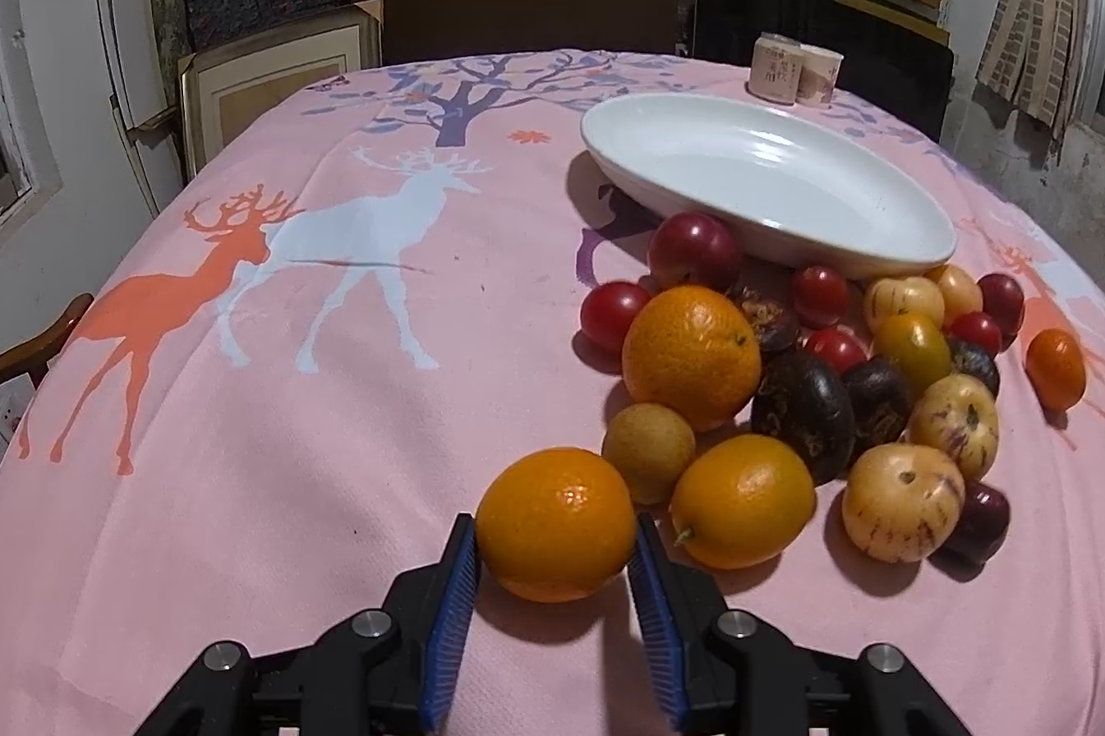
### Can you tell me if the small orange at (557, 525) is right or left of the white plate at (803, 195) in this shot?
left

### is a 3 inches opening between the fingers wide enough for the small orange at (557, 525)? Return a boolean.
True

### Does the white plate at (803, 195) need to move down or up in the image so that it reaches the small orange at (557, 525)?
down

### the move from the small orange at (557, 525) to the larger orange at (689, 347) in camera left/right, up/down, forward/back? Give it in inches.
right 1.5, up 1.6, forward 1.6

